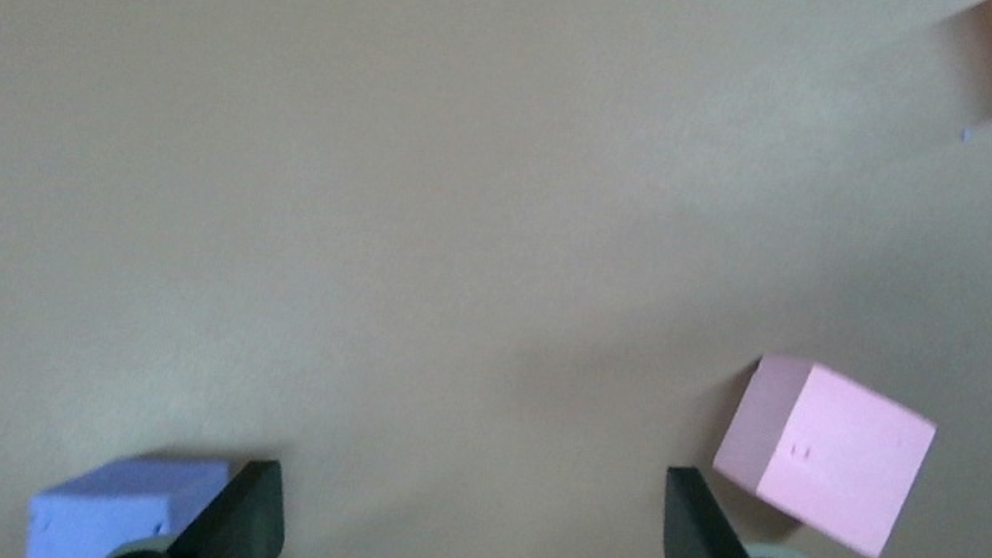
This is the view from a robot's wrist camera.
How far to go forward till I'm level with the purple block? 10.8 cm
Gripper needs to face the purple block. What's the shift across and up/down? Left by 16.2 cm and down by 6.1 cm
